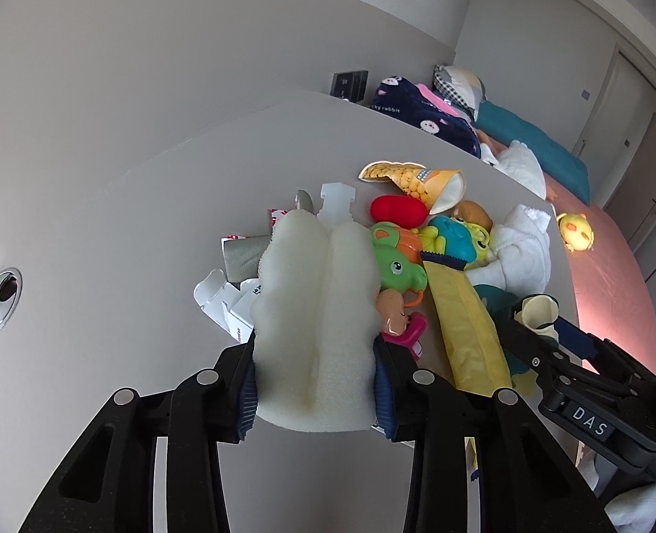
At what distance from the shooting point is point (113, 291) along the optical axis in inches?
5.95

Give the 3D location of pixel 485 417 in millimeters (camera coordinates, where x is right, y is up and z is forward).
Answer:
(46, -44, 65)

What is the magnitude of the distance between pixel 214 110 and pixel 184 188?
144mm

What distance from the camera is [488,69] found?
1.947m

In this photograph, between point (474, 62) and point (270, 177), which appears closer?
point (270, 177)

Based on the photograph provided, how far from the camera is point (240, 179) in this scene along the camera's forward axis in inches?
9.84

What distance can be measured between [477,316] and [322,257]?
11.4cm

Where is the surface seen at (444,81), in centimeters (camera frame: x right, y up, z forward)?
(74.8, 115.0, 140.5)

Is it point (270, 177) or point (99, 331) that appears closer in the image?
point (99, 331)

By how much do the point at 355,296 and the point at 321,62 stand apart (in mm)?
503

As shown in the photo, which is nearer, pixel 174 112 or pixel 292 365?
pixel 292 365

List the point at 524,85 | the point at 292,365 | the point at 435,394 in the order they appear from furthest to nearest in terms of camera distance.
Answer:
1. the point at 524,85
2. the point at 292,365
3. the point at 435,394

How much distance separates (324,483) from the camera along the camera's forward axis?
0.366ft

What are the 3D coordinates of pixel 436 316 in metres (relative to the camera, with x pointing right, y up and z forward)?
(0.077, -0.035, 0.190)

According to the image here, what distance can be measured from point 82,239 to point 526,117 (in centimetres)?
327.6

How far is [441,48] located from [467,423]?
2.011m

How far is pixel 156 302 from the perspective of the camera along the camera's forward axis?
0.155 m

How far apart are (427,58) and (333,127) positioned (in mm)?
1198

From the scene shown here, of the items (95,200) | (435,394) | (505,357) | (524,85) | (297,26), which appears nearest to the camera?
(435,394)

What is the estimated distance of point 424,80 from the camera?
1.245m

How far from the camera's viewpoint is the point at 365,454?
0.410 ft

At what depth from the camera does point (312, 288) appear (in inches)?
4.03

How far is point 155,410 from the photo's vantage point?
64 mm
